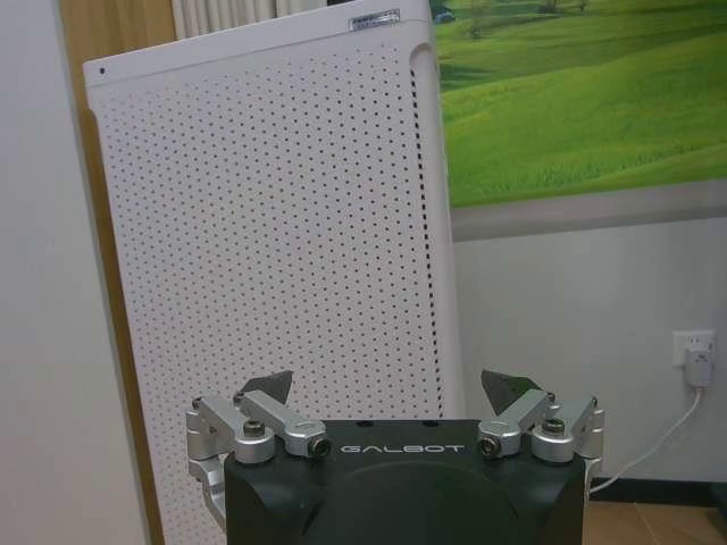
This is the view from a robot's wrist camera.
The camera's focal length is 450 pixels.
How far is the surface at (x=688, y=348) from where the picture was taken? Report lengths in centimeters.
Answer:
About 102.4 centimeters.
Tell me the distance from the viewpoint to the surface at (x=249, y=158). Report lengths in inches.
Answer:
Depth: 26.2 inches.
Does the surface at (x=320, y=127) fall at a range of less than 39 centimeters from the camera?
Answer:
no
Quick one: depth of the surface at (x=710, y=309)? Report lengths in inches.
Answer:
Maybe 40.0 inches.
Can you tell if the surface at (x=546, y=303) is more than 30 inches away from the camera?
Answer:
yes
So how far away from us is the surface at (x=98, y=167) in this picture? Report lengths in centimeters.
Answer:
Roughly 79.2 centimeters from the viewpoint.
